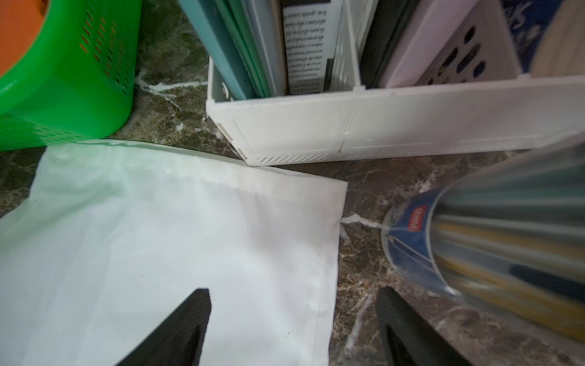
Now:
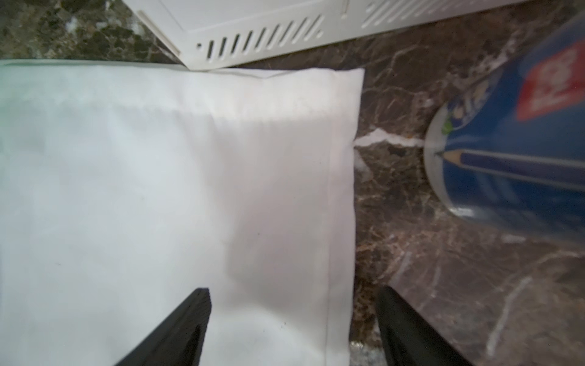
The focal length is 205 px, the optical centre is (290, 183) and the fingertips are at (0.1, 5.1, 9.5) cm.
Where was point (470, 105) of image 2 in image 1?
[407, 210]
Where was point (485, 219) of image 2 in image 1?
[416, 279]
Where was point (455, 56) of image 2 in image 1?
[401, 178]
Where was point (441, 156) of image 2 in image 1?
[387, 237]
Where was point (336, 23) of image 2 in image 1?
[334, 155]
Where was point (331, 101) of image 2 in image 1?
[328, 196]
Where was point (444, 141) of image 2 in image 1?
[390, 229]
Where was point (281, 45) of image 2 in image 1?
[303, 160]
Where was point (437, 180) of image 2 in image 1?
[387, 251]
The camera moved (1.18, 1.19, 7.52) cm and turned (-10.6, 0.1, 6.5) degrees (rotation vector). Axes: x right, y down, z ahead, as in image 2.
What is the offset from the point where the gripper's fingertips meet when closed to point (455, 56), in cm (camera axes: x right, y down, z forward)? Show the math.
In image 1: (401, 178)
Lens distortion: small, but non-square pixels can throw off triangulation
Depth by eye: about 10.7 cm
Right of the camera: about 8.7 cm
Down from the camera: about -6.2 cm
Offset = (right, down, depth) - fingertips = (8.7, -6.2, 10.7) - (0.1, 5.1, 9.5) = (8.6, -11.3, 1.2) cm
Would closing now pinch that exact spot? no
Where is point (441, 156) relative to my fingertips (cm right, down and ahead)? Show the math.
In image 1: (387, 237)
Lens distortion: small
With the camera's turn undone = (387, 237) rotated by (10.6, -0.1, -6.5) degrees = (387, 187)
Parallax in x = 387 - 441 = -54 px
Pixels from centre = 387 - 290 = 97 px
Depth = (focal length * move right - pixels from centre * move ahead) / parallax = (205 * 1.18 - 97 * 7.52) / (-54) = (241.9 - 729.44) / (-54) = -487.54 / (-54) = 9.0 cm
Right of the camera = (x - centre x) * depth / focal length = (441 - 290) * 9.0 / 205 = 6.6 cm
Down from the camera = (y - centre y) * depth / focal length = (156 - 183) * 9.0 / 205 = -1.2 cm
Offset = (right, down, depth) - fingertips = (6.6, -1.2, 9.0) - (0.1, 5.1, 9.5) = (6.5, -6.3, -0.5) cm
Would closing now pinch that exact spot? no
